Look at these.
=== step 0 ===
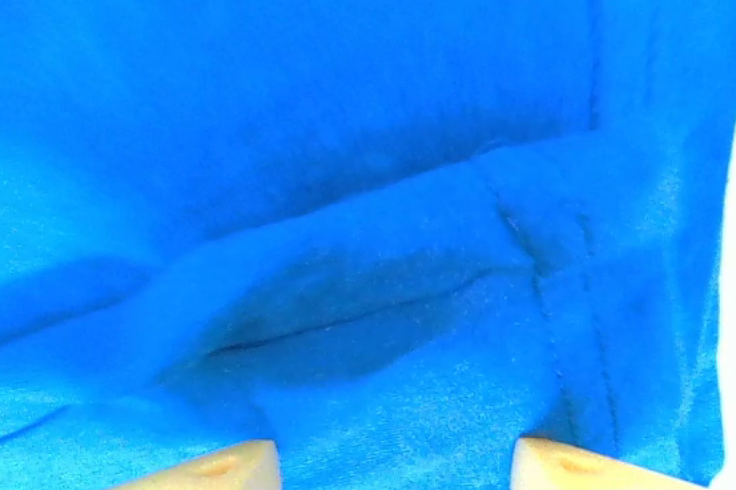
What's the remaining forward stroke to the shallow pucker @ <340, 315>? 5 millimetres.
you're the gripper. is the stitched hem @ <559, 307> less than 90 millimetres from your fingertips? Yes.
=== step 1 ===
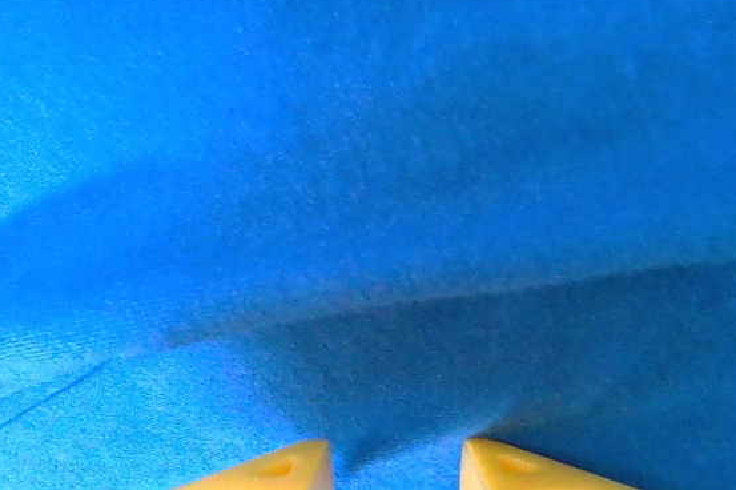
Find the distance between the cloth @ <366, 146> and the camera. 74 millimetres.
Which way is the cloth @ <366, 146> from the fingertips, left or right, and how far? 4 millimetres to the left.
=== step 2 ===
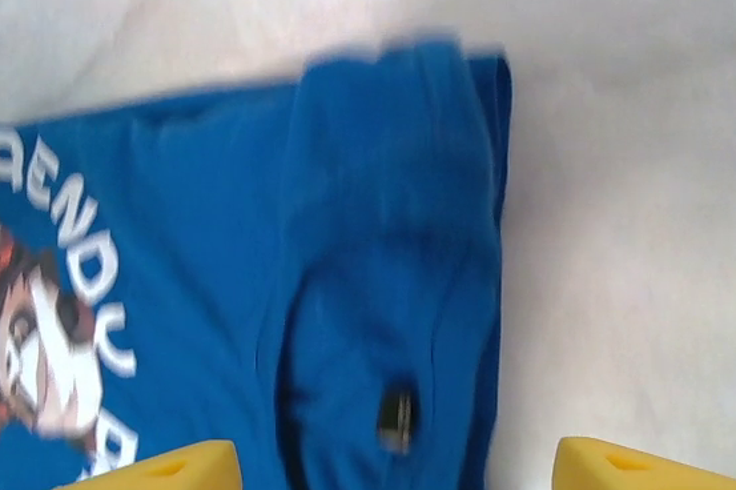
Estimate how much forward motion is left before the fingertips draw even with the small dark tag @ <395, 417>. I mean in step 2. 58 millimetres.
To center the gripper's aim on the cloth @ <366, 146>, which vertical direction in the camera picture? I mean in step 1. Up.
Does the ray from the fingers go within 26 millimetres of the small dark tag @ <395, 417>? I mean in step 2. No.
